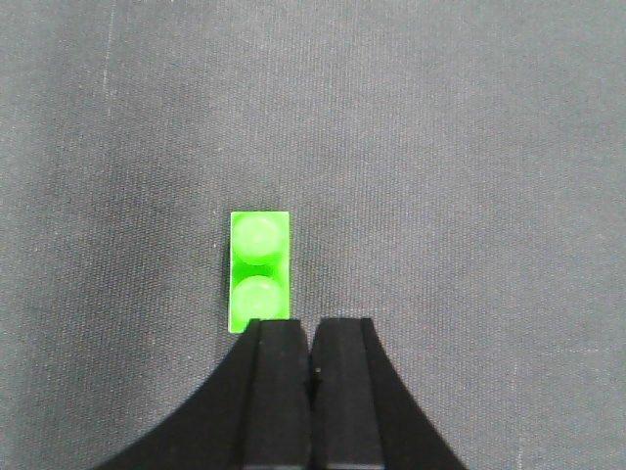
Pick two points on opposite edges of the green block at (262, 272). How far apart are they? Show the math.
Physical size ≈ 2.9 cm
Edge pixels: (230, 272), (289, 272)
Size in the image = 289 − 230 = 59 px
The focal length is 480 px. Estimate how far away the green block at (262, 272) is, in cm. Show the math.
Distance from the camera = focal length × physical size ÷ size in the image = 480 × 2.9 ÷ 59 = 23.6 cm
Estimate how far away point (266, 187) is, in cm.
28.7
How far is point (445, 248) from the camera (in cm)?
29.0
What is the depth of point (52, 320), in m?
0.268
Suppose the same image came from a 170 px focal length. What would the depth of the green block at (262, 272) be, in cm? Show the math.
Distance from the camera = focal length × physical size ÷ size in the image = 170 × 2.9 ÷ 59 = 8.4 cm
